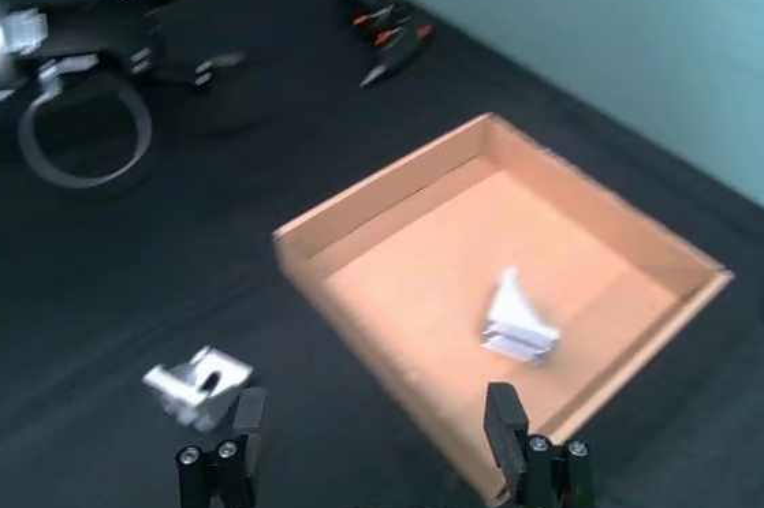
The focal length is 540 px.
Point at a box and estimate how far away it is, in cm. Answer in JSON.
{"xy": [399, 258], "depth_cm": 38.3}
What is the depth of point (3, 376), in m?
0.327
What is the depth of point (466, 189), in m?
0.429
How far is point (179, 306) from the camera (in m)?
0.360
